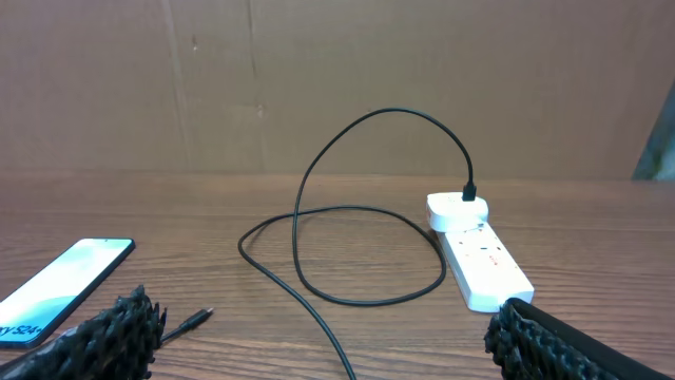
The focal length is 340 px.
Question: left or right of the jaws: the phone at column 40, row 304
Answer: Left

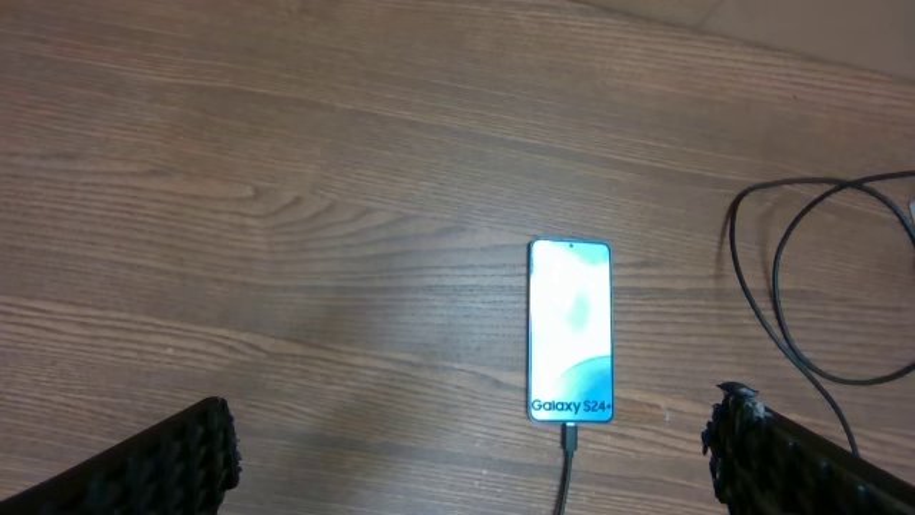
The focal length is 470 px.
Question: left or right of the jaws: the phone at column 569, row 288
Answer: Right

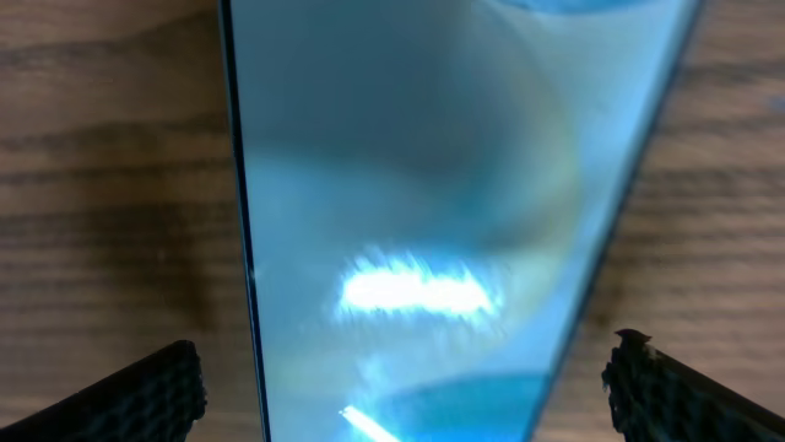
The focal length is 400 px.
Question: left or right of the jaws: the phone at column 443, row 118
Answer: Right

